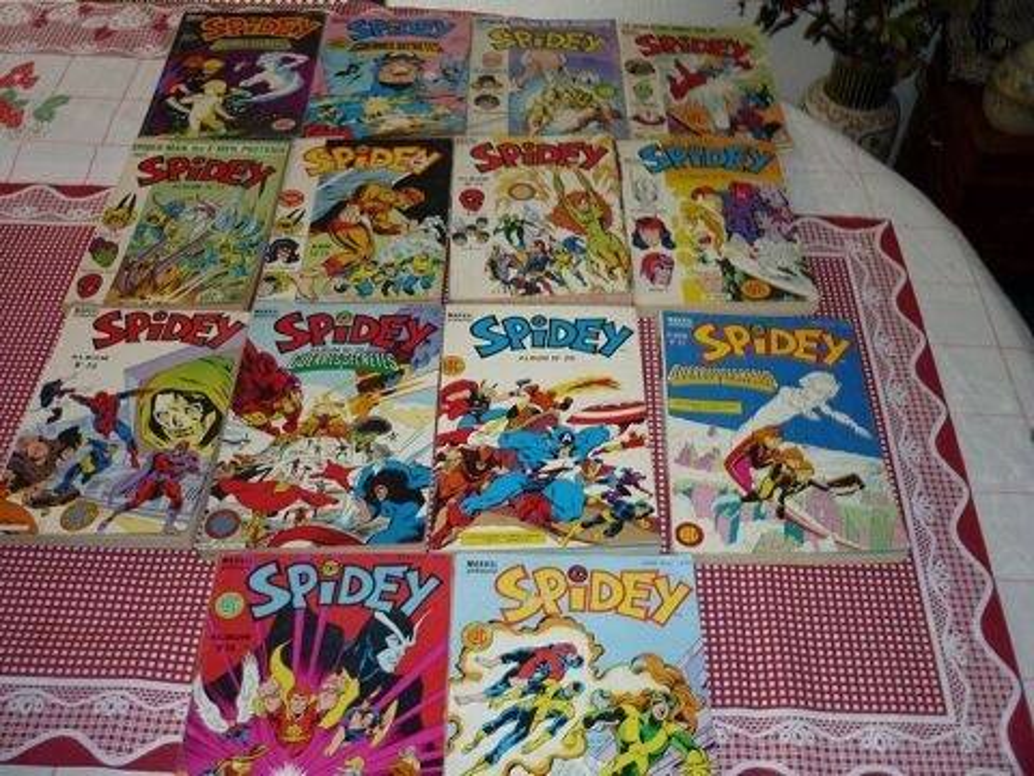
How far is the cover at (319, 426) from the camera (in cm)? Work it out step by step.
Endpoints: (319, 303), (319, 546)
Physical size ~ 19.9 cm
Size in pixels = 546 - 303 = 243 px
Focal length ~ 980 px
Distance from the camera = focal length * physical size / size in pixels = 980 * 19.9 / 243 = 80.3 cm
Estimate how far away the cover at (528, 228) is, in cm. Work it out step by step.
Endpoints: (448, 227), (625, 227)
Physical size ~ 17.5 cm
Size in pixels = 625 - 448 = 177 px
Distance from the camera = focal length * physical size / size in pixels = 980 * 17.5 / 177 = 96.9 cm
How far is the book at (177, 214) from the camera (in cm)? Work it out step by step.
Endpoints: (66, 301), (288, 141)
Physical size ~ 26.9 cm
Size in pixels = sqrt((288 - 66)**2 + (301 - 141)**2) = 274 px
Distance from the camera = focal length * physical size / size in pixels = 980 * 26.9 / 274 = 96.2 cm
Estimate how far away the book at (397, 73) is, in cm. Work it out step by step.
Endpoints: (314, 74), (468, 74)
Physical size ~ 17.8 cm
Size in pixels = 468 - 314 = 154 px
Distance from the camera = focal length * physical size / size in pixels = 980 * 17.8 / 154 = 113.3 cm
